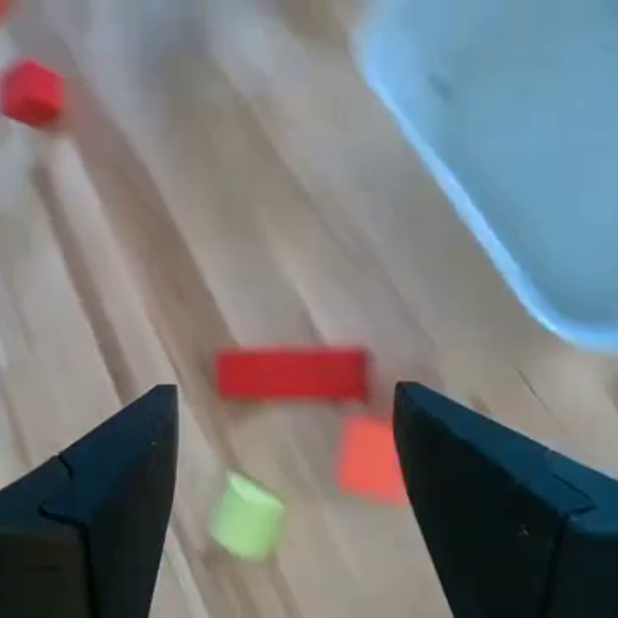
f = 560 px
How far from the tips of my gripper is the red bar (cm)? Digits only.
16.1
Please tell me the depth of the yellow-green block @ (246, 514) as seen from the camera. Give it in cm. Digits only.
27.3
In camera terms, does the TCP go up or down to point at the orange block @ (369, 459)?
down
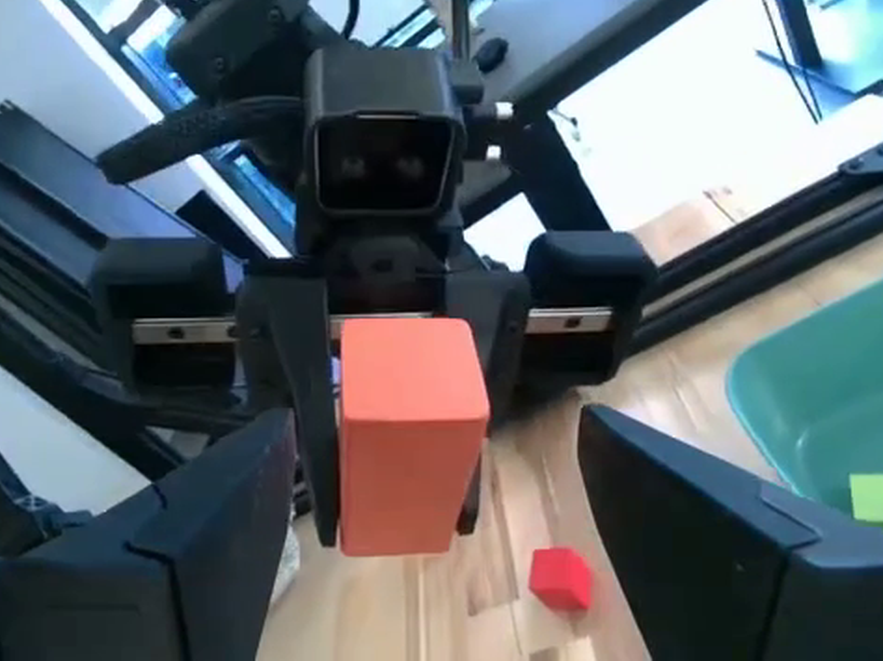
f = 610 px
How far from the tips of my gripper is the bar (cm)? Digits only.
2.2
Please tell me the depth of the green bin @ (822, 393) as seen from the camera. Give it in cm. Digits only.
37.9
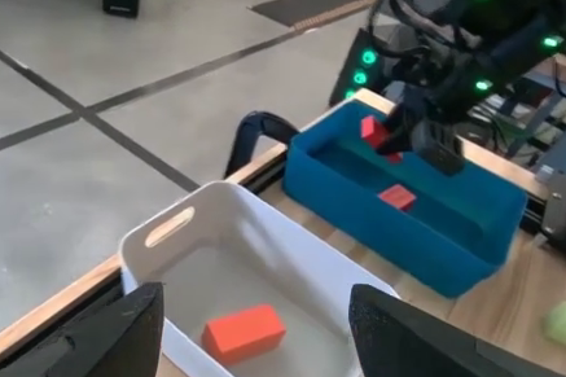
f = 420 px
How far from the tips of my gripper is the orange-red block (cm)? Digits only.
23.1
